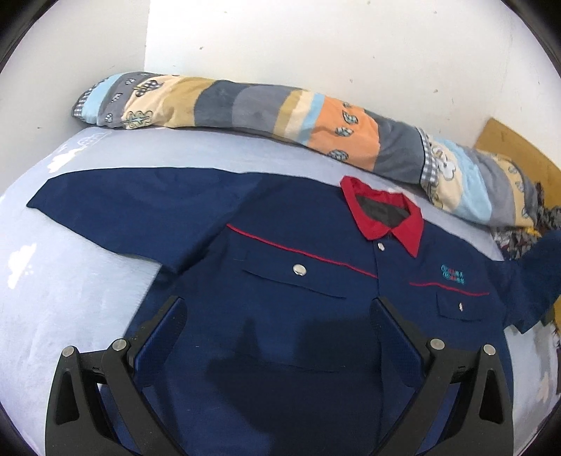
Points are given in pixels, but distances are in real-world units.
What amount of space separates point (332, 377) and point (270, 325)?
80 millimetres

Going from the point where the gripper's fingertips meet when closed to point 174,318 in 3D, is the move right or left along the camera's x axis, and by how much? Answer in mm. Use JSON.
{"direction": "left", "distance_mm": 51}

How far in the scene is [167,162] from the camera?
0.388m

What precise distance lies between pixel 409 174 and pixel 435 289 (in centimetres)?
30.4

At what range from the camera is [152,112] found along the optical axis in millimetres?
470

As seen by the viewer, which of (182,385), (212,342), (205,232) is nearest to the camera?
(182,385)

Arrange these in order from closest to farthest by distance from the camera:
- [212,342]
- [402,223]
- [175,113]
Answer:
1. [212,342]
2. [402,223]
3. [175,113]

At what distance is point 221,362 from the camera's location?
16.0cm

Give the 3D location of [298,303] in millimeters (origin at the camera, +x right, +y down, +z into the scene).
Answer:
(20, 71, 216)

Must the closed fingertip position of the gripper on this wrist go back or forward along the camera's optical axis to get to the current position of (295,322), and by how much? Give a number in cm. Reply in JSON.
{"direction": "forward", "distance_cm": 7.0}

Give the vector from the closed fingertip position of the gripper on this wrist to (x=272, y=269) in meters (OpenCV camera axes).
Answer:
(-0.007, 0.004, 0.109)

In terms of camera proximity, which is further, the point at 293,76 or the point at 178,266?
the point at 293,76

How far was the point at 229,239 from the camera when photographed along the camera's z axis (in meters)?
0.254

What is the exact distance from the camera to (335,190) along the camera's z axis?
15.37 inches

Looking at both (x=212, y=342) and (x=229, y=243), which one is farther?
(x=229, y=243)

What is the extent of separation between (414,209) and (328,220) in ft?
0.665

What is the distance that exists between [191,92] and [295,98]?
0.283 metres

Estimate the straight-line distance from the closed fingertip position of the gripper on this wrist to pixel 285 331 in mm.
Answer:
85

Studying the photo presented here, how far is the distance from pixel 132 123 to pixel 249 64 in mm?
608

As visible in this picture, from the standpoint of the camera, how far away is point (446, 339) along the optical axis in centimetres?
19.8

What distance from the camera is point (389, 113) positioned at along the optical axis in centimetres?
82.3

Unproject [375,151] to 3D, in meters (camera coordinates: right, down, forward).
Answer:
(0.227, -0.198, 0.446)

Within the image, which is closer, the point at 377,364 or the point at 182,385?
the point at 182,385

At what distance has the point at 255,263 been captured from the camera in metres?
0.240

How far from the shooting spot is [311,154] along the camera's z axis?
50.1 cm

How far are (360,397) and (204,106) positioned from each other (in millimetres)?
633

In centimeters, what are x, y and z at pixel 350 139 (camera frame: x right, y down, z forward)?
(16.9, -22.5, 45.3)
